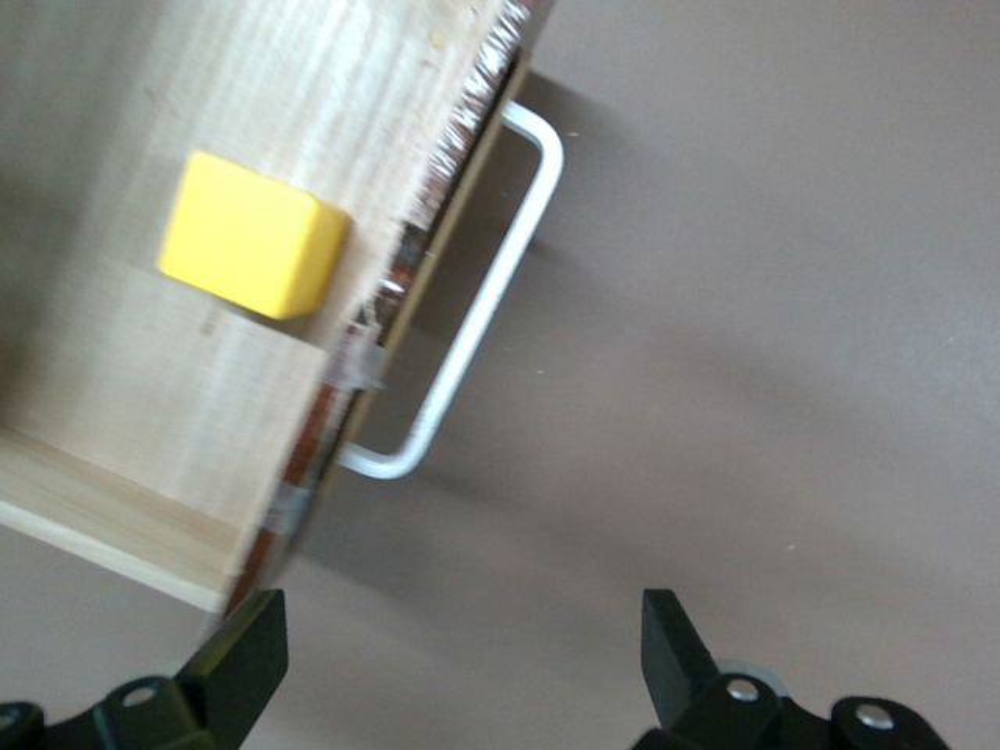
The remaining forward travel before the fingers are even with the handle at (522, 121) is 0.089 m.
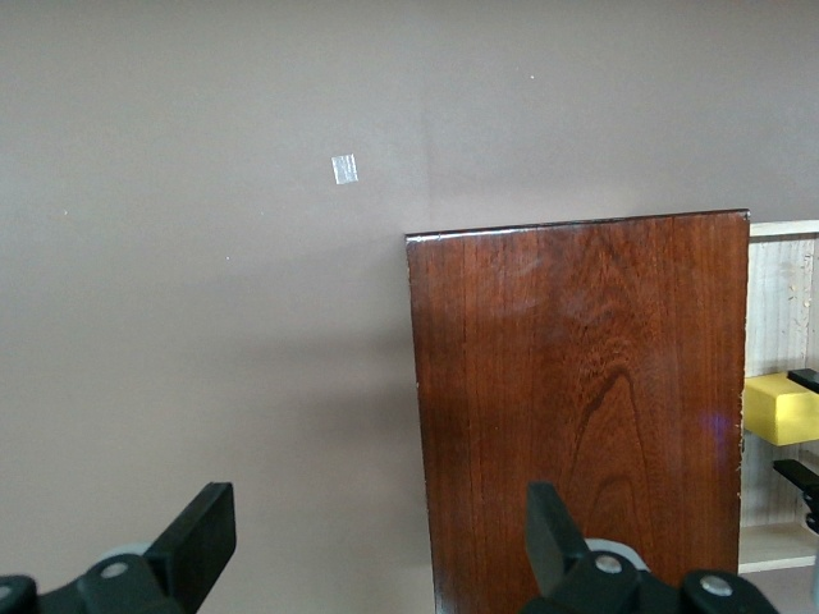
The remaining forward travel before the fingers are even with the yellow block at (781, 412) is 0.267 m.
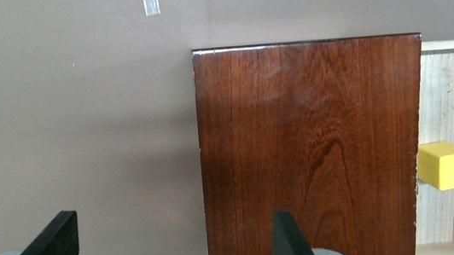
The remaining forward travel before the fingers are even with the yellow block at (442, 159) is 0.266 m.
